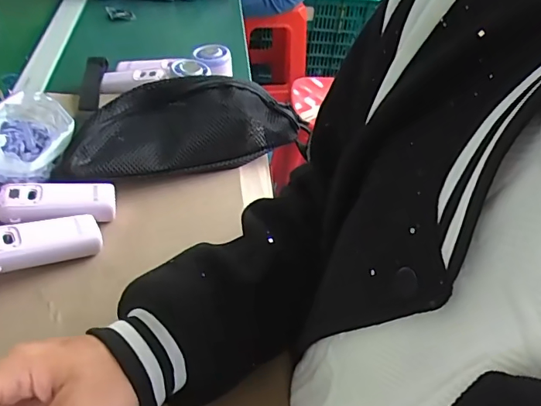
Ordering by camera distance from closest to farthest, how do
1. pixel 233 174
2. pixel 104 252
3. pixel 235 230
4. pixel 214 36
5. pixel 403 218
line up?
pixel 403 218, pixel 104 252, pixel 235 230, pixel 233 174, pixel 214 36

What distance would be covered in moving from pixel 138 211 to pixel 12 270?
13.1cm

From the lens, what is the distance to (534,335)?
6.60 inches

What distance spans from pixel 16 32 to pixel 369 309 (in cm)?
101.9

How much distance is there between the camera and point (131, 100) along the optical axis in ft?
1.758

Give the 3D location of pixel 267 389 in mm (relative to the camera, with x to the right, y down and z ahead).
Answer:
(-2, 137, 352)

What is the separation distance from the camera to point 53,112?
21.11 inches

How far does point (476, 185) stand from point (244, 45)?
3.256ft

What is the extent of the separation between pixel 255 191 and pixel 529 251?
44.9 centimetres

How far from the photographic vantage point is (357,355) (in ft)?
0.846

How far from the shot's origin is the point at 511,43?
217mm

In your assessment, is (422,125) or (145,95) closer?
(422,125)

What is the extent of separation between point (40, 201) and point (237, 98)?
0.802 ft

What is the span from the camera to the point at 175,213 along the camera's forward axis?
51.0 cm

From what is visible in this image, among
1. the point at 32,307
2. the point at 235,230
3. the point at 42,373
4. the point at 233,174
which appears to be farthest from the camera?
the point at 233,174

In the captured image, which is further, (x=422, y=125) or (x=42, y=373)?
(x=42, y=373)

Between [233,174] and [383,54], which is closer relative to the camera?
[383,54]

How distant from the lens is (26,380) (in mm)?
267

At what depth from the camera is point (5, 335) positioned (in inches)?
15.63

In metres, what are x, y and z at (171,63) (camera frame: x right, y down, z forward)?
(-0.142, -0.201, 0.687)

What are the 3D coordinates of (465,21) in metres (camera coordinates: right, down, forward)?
(0.096, -0.089, 0.235)

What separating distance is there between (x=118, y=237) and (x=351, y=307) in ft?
0.959

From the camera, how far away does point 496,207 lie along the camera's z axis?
0.198 meters
